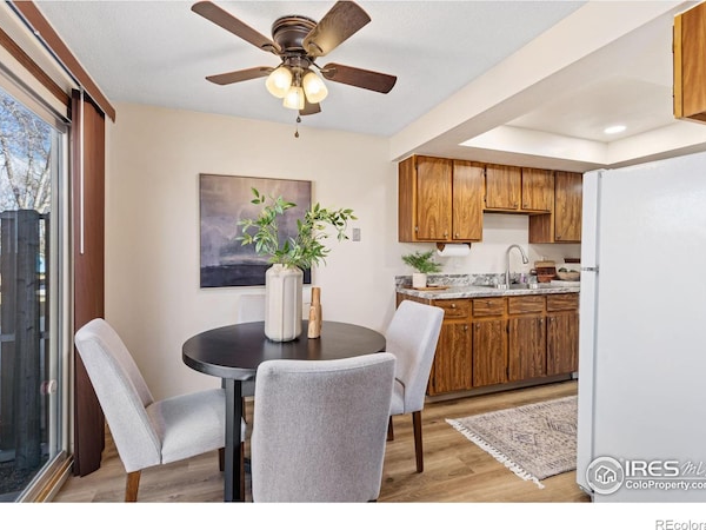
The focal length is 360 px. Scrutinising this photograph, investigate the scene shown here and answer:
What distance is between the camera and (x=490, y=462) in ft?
7.03

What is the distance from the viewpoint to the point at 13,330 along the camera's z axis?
1.69m

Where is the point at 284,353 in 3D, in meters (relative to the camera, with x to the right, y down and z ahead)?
(-0.31, 0.40, 1.62)

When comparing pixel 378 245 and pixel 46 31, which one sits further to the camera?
pixel 378 245

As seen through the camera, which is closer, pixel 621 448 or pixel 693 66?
pixel 693 66

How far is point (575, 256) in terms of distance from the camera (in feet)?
13.8

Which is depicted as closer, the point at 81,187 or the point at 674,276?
the point at 674,276

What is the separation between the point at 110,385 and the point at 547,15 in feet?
7.96

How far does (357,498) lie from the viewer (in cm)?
122

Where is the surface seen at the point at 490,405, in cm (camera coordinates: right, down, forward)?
(113, 116, 297)

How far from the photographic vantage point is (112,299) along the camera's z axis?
2631 millimetres

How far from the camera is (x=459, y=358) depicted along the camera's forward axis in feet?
9.90

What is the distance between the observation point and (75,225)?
2.04m

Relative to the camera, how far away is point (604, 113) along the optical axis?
287cm

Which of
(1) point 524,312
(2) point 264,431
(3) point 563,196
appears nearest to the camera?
(2) point 264,431

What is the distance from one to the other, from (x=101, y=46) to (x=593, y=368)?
2.99m

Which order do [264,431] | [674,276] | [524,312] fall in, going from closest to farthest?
[264,431] → [674,276] → [524,312]

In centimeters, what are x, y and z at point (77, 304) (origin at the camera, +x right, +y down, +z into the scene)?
(-152, 22, 198)

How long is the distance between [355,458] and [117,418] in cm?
94

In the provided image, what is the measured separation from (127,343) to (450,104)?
291 cm

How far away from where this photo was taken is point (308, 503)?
3.79ft

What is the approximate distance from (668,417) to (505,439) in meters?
1.15

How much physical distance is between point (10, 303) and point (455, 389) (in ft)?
9.60
